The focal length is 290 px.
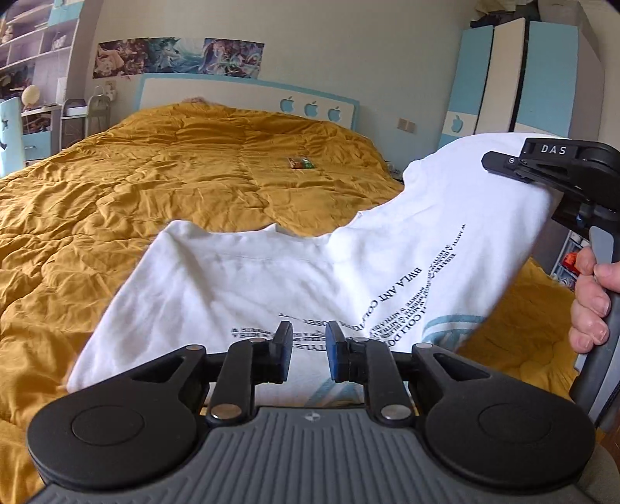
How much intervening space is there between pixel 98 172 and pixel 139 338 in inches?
28.96

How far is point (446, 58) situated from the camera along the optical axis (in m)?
1.86

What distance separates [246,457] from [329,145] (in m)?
1.73

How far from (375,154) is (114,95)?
1.87 m

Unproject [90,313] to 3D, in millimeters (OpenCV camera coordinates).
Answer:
(-213, 53, 216)

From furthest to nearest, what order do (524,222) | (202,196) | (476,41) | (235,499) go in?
(476,41)
(202,196)
(524,222)
(235,499)

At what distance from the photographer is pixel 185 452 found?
0.142 feet

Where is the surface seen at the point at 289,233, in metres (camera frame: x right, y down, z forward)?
(-0.036, -0.039, 0.468)

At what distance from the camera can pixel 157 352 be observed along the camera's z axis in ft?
0.58

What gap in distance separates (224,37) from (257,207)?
173.6cm

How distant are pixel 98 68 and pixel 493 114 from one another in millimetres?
2845

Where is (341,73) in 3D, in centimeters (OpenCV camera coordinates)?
(21.5, -135.0, 180.0)

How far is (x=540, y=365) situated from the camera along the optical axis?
9.30 inches

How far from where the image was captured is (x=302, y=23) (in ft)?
5.07

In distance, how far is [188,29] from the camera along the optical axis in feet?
4.50

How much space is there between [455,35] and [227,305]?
2.85 metres

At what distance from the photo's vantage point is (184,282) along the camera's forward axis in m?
0.27

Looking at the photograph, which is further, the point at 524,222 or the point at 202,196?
the point at 202,196

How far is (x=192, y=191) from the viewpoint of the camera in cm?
56.3

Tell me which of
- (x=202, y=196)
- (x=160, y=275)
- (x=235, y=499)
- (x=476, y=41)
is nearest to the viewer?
(x=235, y=499)

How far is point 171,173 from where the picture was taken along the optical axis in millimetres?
736

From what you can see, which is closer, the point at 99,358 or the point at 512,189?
the point at 99,358
